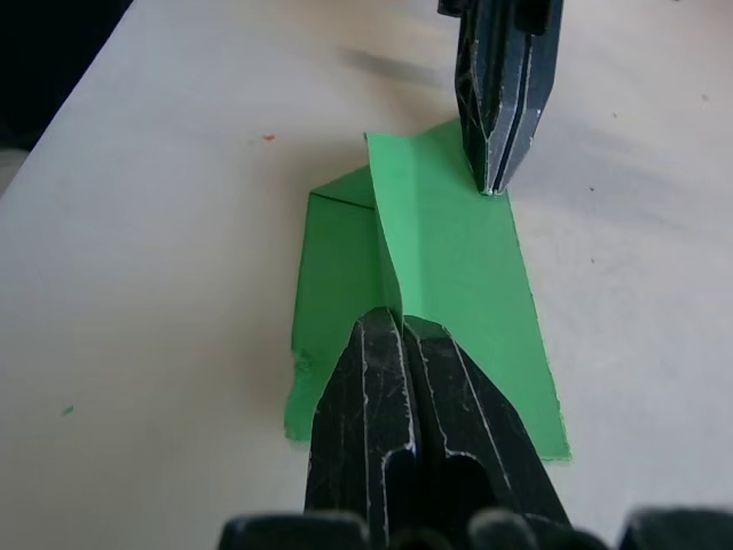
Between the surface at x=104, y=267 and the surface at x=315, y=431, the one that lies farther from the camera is the surface at x=104, y=267.
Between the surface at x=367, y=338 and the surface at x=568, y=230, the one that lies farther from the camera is the surface at x=568, y=230.
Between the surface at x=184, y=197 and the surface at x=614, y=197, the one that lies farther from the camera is the surface at x=614, y=197.
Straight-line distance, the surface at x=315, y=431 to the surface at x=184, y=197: 9cm.
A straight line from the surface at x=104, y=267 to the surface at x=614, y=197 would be 18cm long.
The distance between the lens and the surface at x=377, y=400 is 7cm.
